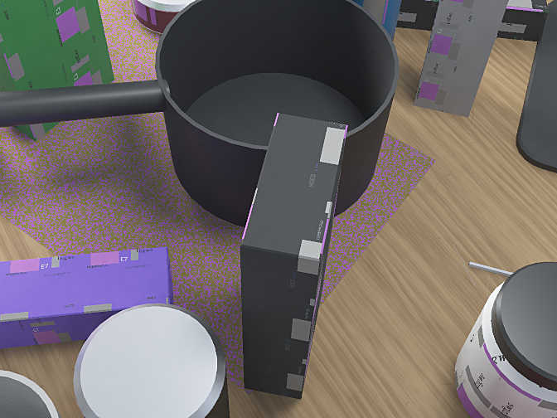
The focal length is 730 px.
> what is distance between the box at pixel (288,251) and the pot at pixel (231,94)
310 millimetres
> How far back from the lens is the pot at pixel (231,94)?
617 millimetres
> What's the depth of the box at pixel (288,251) in this frame?
333 millimetres
> delta depth point (269,378) vs the jar at pixel (544,346)?
62 millimetres
> I'd like the distance from the camera to point (451,143).
598 millimetres
> Can you tell how far point (195,9) is from the camera?
547 millimetres
> Camera-to-point (329,361) range?
484 millimetres
